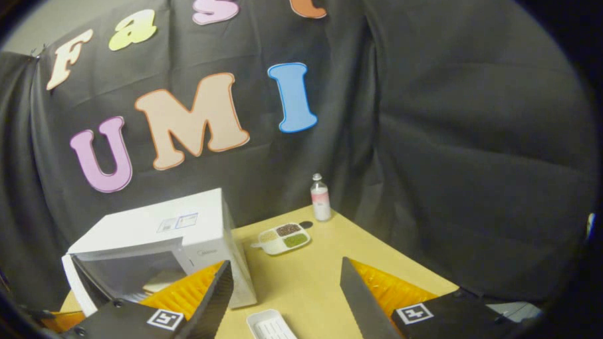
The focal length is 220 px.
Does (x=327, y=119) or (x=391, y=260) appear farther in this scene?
(x=327, y=119)

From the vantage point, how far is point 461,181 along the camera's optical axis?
0.57m

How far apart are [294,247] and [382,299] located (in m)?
0.55

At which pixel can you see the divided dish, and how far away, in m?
(282, 237), 0.662 m

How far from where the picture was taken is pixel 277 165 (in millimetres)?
800

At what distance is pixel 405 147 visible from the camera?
77.7 centimetres

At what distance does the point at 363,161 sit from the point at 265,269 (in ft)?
2.10

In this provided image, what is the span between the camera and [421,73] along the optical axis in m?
0.62

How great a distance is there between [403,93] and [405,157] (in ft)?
0.95

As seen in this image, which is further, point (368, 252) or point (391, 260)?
point (368, 252)

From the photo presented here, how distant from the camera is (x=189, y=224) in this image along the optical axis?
37.0 centimetres

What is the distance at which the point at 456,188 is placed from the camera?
0.60m

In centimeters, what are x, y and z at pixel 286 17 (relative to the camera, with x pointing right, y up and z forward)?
(-4.2, 72.9, 67.1)

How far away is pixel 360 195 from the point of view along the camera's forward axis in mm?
962

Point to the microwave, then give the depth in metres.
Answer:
(169,236), 0.326 metres

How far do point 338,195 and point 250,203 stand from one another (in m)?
0.38

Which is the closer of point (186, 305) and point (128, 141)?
point (186, 305)

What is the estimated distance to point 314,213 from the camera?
2.418 feet

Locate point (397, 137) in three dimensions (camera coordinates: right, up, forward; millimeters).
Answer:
(399, 150, 802)

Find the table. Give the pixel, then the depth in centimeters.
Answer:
(322,276), 46.2 centimeters

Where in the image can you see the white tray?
(275,336)
